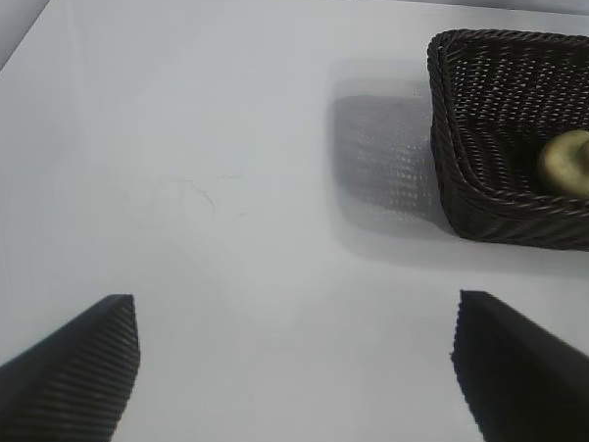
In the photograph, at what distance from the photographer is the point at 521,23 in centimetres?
65.0

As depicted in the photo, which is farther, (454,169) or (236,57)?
(236,57)

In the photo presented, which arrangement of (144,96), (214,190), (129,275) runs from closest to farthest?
(129,275) < (214,190) < (144,96)

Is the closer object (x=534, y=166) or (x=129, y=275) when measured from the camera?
(x=129, y=275)

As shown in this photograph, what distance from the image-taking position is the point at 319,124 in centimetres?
51.0

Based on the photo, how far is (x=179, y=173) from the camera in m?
0.456

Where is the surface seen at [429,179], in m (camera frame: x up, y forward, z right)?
(0.039, 0.473, 0.127)

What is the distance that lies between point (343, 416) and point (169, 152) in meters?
0.277

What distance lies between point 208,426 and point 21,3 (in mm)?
531

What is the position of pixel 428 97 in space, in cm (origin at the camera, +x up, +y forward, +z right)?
(13.5, 54.8, 14.6)

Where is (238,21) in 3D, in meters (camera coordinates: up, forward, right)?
(0.241, 0.608, -0.067)

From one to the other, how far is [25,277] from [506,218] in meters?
0.356

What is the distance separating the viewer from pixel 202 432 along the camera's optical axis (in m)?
0.327

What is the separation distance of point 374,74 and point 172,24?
0.802 feet

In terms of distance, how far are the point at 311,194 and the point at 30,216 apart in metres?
0.233

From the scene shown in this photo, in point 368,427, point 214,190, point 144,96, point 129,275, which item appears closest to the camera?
point 368,427

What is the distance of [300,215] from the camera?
0.438 m

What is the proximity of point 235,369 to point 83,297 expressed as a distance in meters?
0.126

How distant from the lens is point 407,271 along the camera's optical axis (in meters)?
0.410

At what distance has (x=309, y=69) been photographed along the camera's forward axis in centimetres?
56.3

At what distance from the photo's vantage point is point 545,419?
87 millimetres

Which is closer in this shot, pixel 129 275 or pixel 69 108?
pixel 129 275

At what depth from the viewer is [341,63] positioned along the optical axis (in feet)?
1.880
